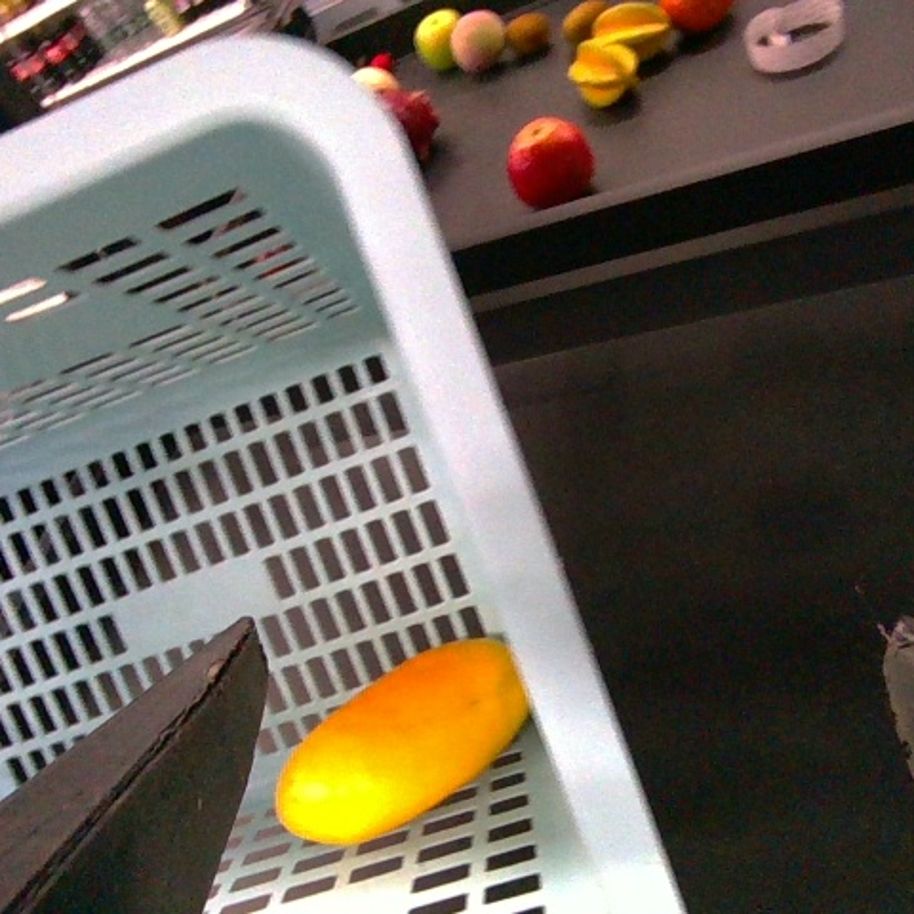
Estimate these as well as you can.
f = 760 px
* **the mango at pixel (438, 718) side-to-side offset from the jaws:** left 3.1 cm
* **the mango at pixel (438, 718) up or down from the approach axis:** down
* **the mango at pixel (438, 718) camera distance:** 31.1 cm
